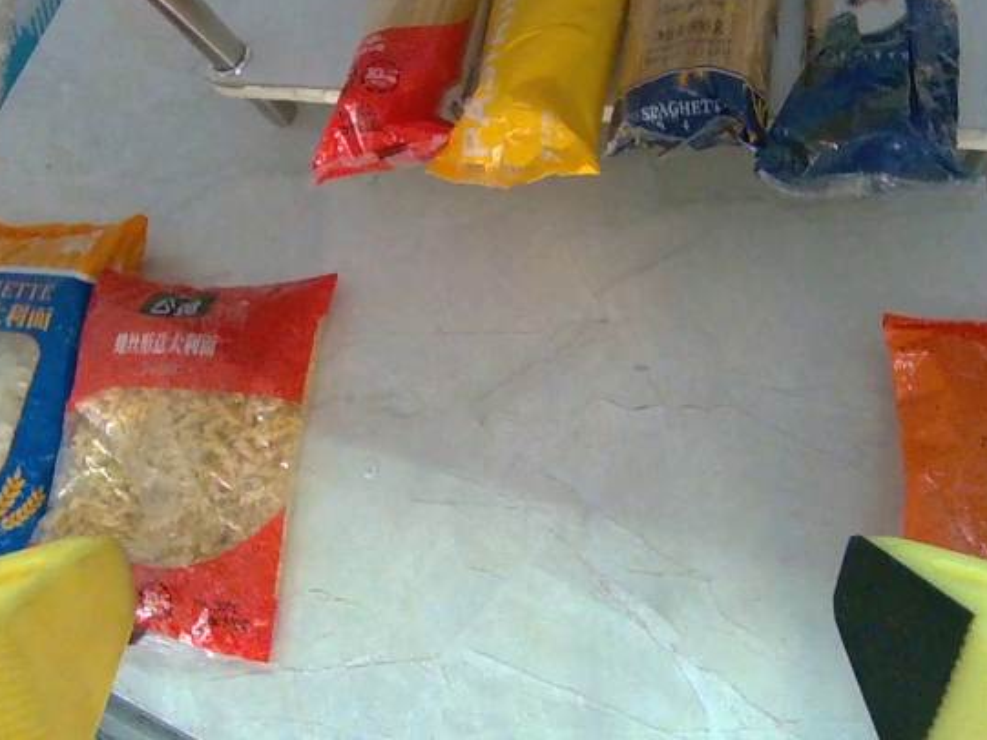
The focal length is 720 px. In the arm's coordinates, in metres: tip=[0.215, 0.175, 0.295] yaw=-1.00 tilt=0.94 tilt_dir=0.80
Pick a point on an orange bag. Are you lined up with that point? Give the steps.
Orange bag: at (980, 385)
Where the gripper would land, going straight down: (667, 624)
Gap right in the picture ≈ 0.140 m
Gap up in the picture ≈ 0.087 m
Picture right, in the arm's axes = (cos(yaw), sin(yaw)) = (cos(-1.00), sin(-1.00)) = (0.540, -0.841)
Picture up, in the arm's axes = (-sin(yaw), cos(yaw)) = (0.841, 0.540)
Move = gap right * picture right + gap up * picture up = 0.140 * (0.540, -0.841) + 0.087 * (0.841, 0.540) = (0.149, -0.071) m
Goal = tip + move = (0.215, 0.175) + (0.149, -0.071) = (0.364, 0.104) m
Length of the move = sqrt(0.149^2 + (-0.071)^2) = 0.165 m
Lined up (within 0.02 m)? 0.165 >= 0.02, so no
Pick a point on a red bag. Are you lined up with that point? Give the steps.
Red bag: at (177, 462)
Where the gripper would land, going straight down: (667, 624)
Gap right in the picture ≈ -0.267 m
Gap up in the picture ≈ 0.089 m
Picture right, in the arm's axes = (cos(yaw), sin(yaw)) = (cos(-1.00), sin(-1.00)) = (0.540, -0.841)
Picture up, in the arm's axes = (-sin(yaw), cos(yaw)) = (0.841, 0.540)
Move = gap right * picture right + gap up * picture up = -0.267 * (0.540, -0.841) + 0.089 * (0.841, 0.540) = (-0.069, 0.273) m
Goal = tip + move = (0.215, 0.175) + (-0.069, 0.273) = (0.146, 0.448) m
Length of the move = sqrt((-0.069)^2 + 0.273^2) = 0.282 m
Lined up (within 0.02 m)? 0.282 >= 0.02, so no
